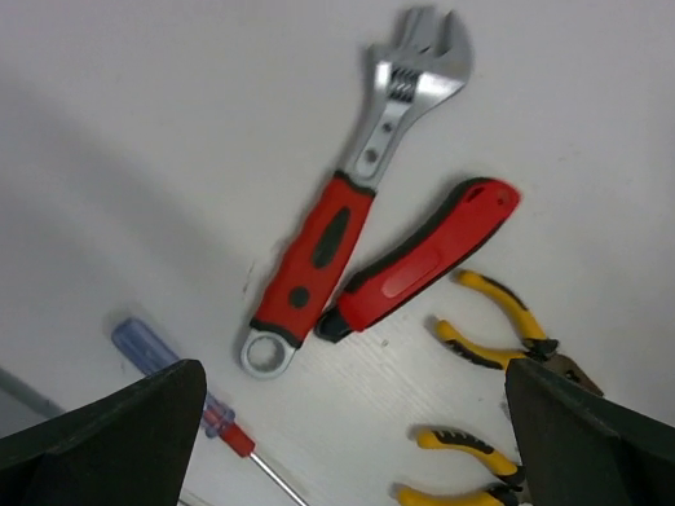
Query: After img = np.flipud(img), which side of the blue-handled screwdriver at (135, 339) is the red-handled wrench at (417, 73) on, left or right?
Result: right
Query: To help someone find the red-handled wrench at (417, 73), should I tell them to look left of the blue-handled screwdriver at (135, 339) in the image?
Result: no
Query: Trimming the picture strip by strip from its top, does the blue-handled screwdriver at (135, 339) survive longer than the red-handled wrench at (417, 73)?
Result: yes
